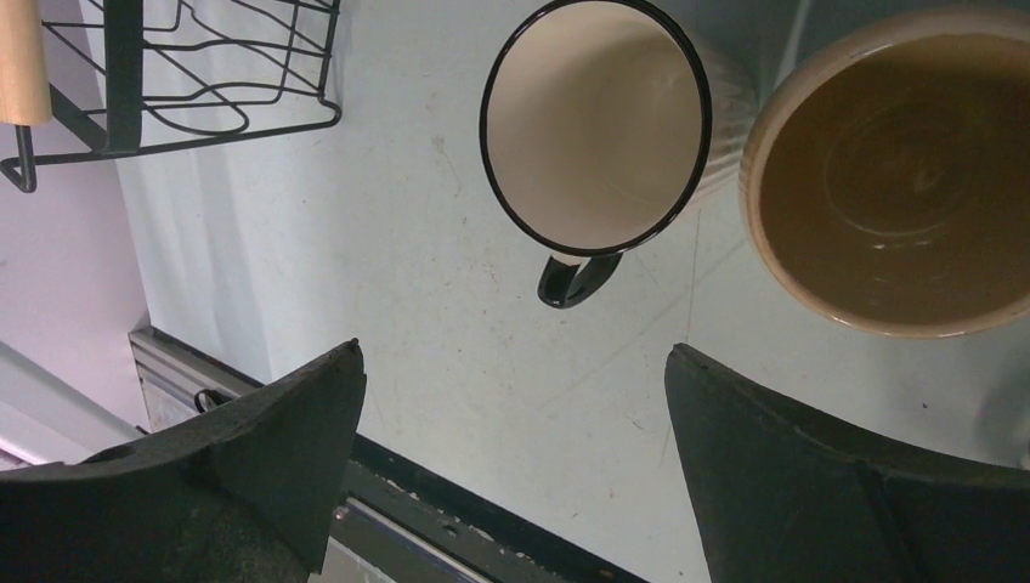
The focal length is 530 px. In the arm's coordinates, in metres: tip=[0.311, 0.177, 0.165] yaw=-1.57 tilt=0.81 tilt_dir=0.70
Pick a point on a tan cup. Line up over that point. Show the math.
Tan cup: at (884, 167)
Where the gripper would land: (683, 249)
Offset right in the picture ≈ 0.081 m
Offset up in the picture ≈ 0.046 m
Picture right, in the arm's axes = (cos(yaw), sin(yaw)) = (cos(-1.57), sin(-1.57)) = (0.001, -1.000)
Picture up, in the arm's axes = (-sin(yaw), cos(yaw)) = (1.000, 0.001)
Move = offset right · picture right + offset up · picture up = 0.081 · (0.001, -1.000) + 0.046 · (1.000, 0.001) = (0.046, -0.081) m
New position = tip + move = (0.311, 0.177) + (0.046, -0.081) = (0.357, 0.096) m
Length of the move = √(0.046² + (-0.081)²) = 0.093 m
Lined up before the move (within 0.02 m)? 0.093 ≥ 0.02, so no
